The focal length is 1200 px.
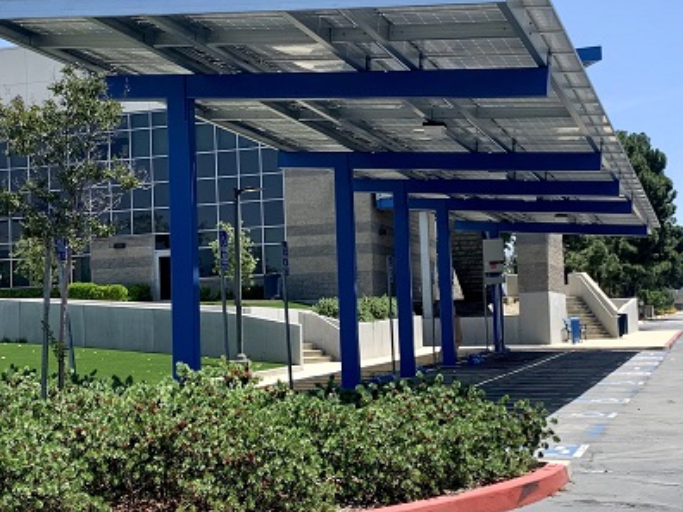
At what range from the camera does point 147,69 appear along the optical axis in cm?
1778

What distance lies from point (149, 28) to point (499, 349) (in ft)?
84.4

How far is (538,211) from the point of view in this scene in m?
36.5

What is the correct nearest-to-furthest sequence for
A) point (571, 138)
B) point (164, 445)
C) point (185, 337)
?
point (164, 445) → point (185, 337) → point (571, 138)

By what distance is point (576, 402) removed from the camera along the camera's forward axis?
20.5m

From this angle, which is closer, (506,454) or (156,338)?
(506,454)

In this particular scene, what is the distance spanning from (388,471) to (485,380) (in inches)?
708

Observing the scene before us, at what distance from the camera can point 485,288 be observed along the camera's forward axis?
4595 centimetres

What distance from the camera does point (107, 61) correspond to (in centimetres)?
1703

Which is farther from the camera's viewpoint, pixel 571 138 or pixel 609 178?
pixel 609 178

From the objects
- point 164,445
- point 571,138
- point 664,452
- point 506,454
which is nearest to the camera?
point 164,445

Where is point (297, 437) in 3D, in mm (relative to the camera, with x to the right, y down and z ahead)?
(-337, 1380, 9153)

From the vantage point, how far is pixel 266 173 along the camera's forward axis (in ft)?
161

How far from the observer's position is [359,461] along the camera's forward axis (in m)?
9.09

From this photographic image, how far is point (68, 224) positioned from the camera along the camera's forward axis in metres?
14.5

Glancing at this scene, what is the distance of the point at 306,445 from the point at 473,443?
1781 mm

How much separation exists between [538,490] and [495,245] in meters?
27.2

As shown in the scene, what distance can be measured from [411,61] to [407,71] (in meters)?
0.16

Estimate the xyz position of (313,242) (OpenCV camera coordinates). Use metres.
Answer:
(-1.11, -0.54, 46.68)

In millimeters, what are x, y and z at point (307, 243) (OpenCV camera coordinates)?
(-1316, -469, 46765)

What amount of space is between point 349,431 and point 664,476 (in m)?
3.68

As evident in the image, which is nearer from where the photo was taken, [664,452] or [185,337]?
[664,452]

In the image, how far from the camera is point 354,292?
24.5 metres
